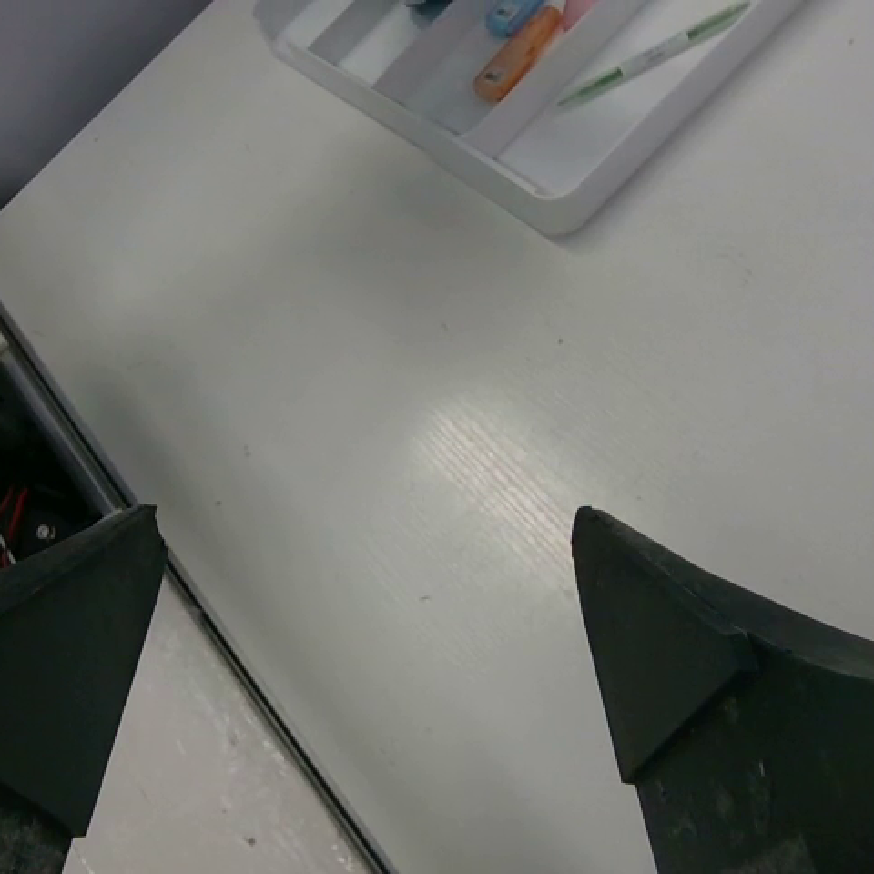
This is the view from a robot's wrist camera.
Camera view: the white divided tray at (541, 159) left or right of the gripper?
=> Right
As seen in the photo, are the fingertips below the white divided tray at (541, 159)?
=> Yes
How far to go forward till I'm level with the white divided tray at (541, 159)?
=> 15.0 inches
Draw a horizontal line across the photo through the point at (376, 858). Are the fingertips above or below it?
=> Above
